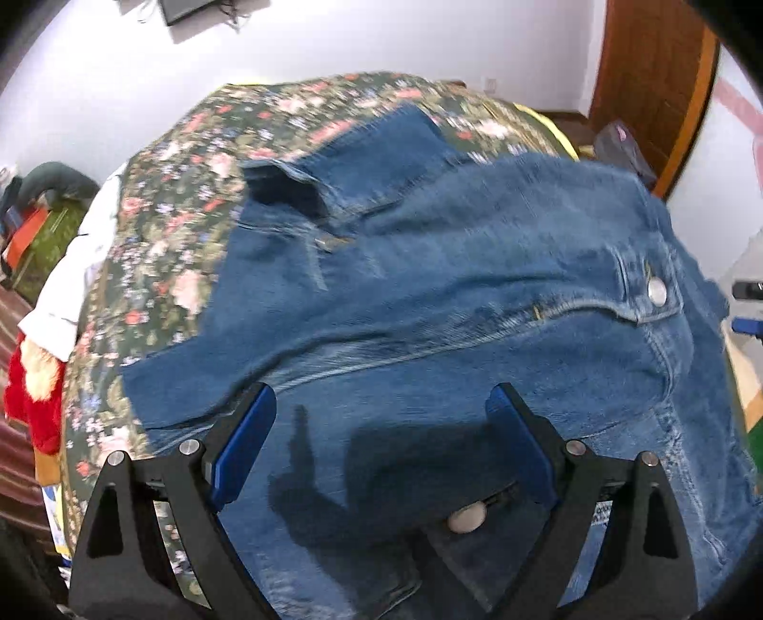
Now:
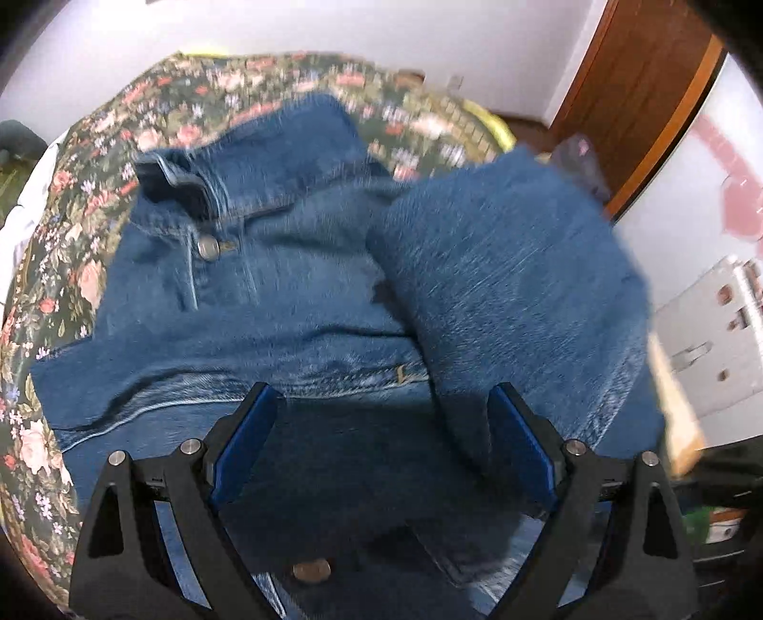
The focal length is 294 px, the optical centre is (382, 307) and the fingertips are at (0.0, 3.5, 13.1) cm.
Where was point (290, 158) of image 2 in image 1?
[391, 161]
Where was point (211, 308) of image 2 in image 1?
[344, 286]
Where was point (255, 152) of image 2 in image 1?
[358, 159]
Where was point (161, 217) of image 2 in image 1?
[276, 217]
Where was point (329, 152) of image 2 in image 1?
[427, 154]
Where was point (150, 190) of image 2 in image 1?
[262, 192]
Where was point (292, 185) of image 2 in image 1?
[400, 184]
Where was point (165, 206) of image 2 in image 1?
[278, 207]
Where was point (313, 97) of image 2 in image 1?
[399, 108]
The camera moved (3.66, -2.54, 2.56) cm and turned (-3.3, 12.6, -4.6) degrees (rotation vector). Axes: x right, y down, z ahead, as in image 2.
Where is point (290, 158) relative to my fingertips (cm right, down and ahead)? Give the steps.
Same point in image 1: (391, 161)
Lens distortion: too large to triangulate
Estimated depth ≈ 18.1 cm
Right of the camera ≈ -6.5 cm
Down from the camera ≈ -10.5 cm
Offset = (right, down, depth) - fingertips = (-6.5, -10.5, 18.1) - (0.0, 3.5, 13.1) = (-6.5, -14.0, 5.0) cm
Between the fingers? no
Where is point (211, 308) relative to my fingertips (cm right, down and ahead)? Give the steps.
Same point in image 1: (344, 286)
Lens distortion: too large to triangulate
Estimated depth ≈ 14.6 cm
Right of the camera ≈ -9.6 cm
Down from the camera ≈ 0.1 cm
Offset = (right, down, depth) - fingertips = (-9.6, 0.1, 14.6) - (0.0, 3.5, 13.1) = (-9.6, -3.4, 1.5) cm
Between the fingers? no
